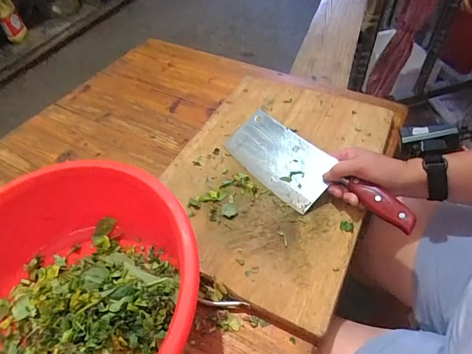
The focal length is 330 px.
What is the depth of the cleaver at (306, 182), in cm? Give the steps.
Edge pixels: (242, 125), (408, 234)
Actual size ≈ 29.2 cm
Apparent size = √((408 - 242)² + (234 - 125)²) = 199 px
Depth = focal length · actual size / apparent size = 330 · 29.2 / 199 = 48.4 cm
